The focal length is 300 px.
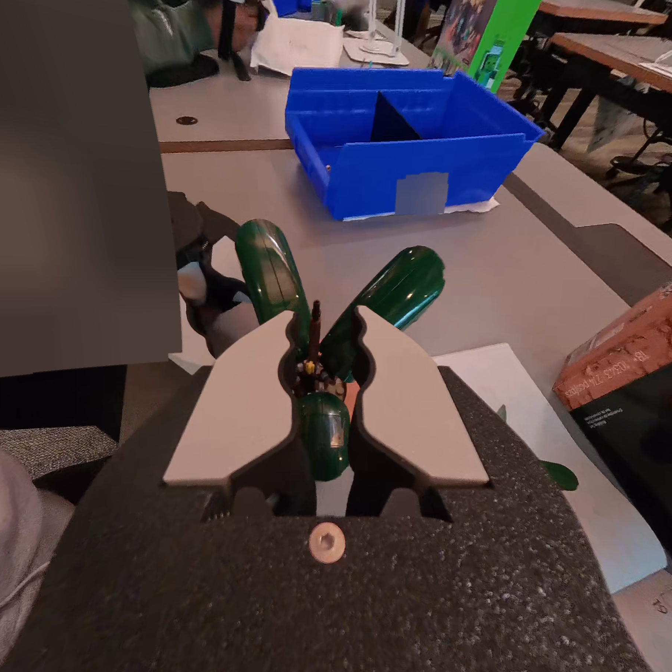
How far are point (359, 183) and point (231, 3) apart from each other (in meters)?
0.565

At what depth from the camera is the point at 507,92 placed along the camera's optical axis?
2.645 meters

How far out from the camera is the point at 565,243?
440 millimetres

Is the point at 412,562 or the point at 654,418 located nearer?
the point at 412,562

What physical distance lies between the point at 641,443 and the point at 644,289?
27.8 centimetres

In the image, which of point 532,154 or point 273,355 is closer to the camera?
point 273,355

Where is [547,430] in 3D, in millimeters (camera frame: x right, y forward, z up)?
(188, 271, -85)

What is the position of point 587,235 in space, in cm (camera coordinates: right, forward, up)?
(37.6, 45.9, 15.0)

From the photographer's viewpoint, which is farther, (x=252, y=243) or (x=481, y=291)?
(x=481, y=291)

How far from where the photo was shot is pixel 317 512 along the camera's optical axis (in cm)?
21.4

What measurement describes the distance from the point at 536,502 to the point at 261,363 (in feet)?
0.248

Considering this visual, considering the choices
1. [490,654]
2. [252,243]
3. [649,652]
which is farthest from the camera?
[649,652]

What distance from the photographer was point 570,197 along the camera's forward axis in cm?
52.1

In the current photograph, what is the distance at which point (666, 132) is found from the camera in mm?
1302

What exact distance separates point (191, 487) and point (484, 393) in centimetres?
28.3

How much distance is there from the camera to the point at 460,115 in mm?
505

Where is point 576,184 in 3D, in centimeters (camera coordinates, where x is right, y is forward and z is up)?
(43.0, 54.9, 27.2)

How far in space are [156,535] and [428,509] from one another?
5.3 centimetres

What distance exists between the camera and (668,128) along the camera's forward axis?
129.3 cm

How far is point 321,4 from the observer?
0.836 m

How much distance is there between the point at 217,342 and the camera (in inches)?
11.07

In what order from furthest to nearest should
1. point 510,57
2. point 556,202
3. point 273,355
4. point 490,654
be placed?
point 510,57 > point 556,202 > point 273,355 > point 490,654

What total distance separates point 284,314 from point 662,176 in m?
2.871
